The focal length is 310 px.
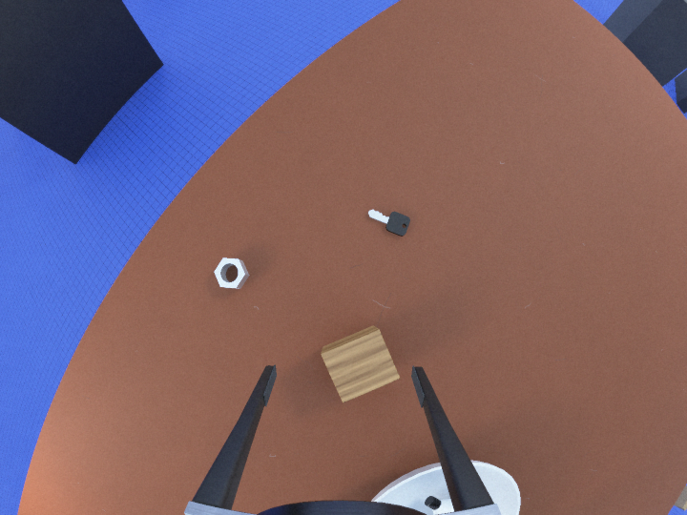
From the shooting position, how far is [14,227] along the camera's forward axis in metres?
0.90

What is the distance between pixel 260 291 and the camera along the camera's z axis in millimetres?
269

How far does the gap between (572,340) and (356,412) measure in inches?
9.60

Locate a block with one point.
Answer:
(359, 363)

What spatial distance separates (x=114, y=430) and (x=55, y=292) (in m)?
1.10

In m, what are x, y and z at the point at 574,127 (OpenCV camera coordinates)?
(0.309, -0.174, 0.306)

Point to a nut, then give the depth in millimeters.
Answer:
(223, 270), 264 millimeters

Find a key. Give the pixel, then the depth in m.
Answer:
(392, 221), 0.277 m

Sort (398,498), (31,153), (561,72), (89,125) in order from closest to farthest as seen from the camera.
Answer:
(398,498), (561,72), (89,125), (31,153)

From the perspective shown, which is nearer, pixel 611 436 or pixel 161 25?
pixel 611 436

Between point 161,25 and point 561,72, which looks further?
point 161,25

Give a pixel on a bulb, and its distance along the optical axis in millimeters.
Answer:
(439, 504), 220 millimeters

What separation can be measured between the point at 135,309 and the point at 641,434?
0.68 meters

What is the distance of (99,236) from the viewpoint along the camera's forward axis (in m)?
0.90

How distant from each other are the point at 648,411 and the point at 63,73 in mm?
1712

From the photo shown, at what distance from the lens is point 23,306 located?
843 mm

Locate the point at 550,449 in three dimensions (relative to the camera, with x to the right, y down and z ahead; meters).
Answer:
(0.234, 0.217, 0.247)

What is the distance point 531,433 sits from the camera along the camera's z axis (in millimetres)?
251

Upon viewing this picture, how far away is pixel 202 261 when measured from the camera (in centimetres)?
27.2

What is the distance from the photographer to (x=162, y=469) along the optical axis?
23.7 centimetres

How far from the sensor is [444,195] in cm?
28.5
